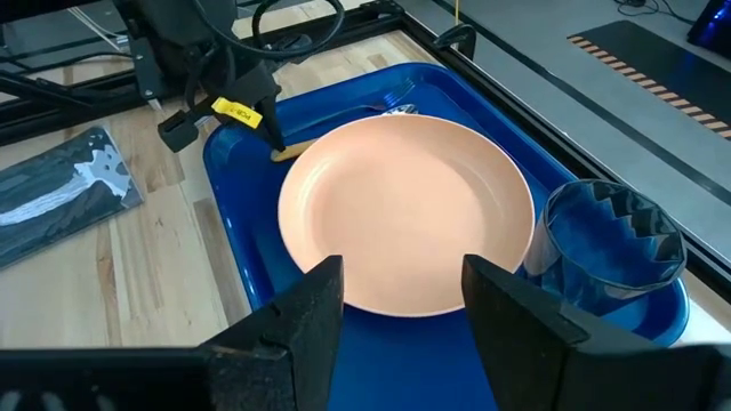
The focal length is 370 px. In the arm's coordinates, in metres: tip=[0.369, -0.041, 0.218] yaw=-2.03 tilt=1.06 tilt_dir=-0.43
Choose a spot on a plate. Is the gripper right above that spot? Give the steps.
Plate: pixel (406, 211)
Where the gripper would land: below the image
Error right in the image ≈ 0.012 m
Error up in the image ≈ 0.194 m
Image right, in the arm's axes = (cos(yaw), sin(yaw)) = (cos(-2.03), sin(-2.03)) = (-0.443, -0.896)
Image up, in the arm's axes = (-sin(yaw), cos(yaw)) = (0.896, -0.443)
Move = error right × image right + error up × image up = 0.012 × (-0.443, -0.896) + 0.194 × (0.896, -0.443) = (0.169, -0.097) m
Goal = tip + move = (0.369, -0.041) + (0.169, -0.097) = (0.538, -0.138) m
Length of the move = √(0.169² + (-0.097)²) = 0.195 m
Lined up (within 0.02 m)? 0.195 ≥ 0.02, so no
